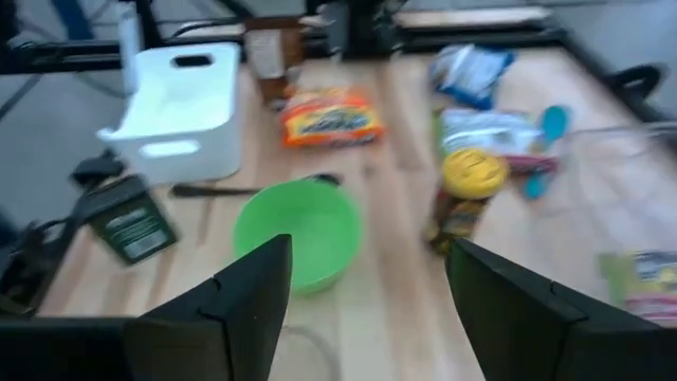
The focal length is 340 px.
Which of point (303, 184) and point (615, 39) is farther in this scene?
point (615, 39)

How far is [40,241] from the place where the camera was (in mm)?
338

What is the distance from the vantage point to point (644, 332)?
45 millimetres

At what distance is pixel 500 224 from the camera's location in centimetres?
37.7

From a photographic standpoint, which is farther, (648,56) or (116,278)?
(648,56)

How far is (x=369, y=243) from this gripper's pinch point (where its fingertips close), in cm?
25.8

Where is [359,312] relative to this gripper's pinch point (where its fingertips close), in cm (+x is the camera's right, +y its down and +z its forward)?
(0.8, 9.2, 20.6)

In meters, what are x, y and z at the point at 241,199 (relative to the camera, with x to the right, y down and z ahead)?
(-0.115, 0.008, 0.406)

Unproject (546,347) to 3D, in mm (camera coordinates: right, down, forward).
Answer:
(38, 28, 63)

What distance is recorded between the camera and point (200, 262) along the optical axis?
351mm

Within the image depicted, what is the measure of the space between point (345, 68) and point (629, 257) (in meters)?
0.472

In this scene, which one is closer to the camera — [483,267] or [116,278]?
[483,267]

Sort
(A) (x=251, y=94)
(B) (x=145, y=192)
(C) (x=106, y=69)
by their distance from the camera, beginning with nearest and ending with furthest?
(B) (x=145, y=192) < (A) (x=251, y=94) < (C) (x=106, y=69)

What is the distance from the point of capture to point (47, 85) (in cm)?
217.9

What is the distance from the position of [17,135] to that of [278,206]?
2.255 meters

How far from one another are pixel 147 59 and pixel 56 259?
0.288m

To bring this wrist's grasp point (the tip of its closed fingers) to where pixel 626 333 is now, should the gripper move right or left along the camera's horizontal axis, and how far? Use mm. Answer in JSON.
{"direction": "right", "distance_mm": 30}

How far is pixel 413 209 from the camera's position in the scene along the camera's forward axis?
0.393 m

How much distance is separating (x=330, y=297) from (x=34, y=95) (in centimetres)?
266.5

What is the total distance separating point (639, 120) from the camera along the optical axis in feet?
1.605

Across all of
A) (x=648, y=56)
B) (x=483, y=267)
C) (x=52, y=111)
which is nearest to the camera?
(x=483, y=267)

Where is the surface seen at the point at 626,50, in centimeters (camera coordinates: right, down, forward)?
(212.8, -105.2, 252.6)

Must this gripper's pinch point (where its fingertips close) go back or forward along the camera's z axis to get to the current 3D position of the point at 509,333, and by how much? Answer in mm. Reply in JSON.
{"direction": "back", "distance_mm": 36}

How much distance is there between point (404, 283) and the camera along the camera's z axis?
334 mm

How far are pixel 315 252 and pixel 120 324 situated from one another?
32.3 centimetres

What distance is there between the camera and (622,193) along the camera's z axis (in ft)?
1.325

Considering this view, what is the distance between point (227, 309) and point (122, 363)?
25mm
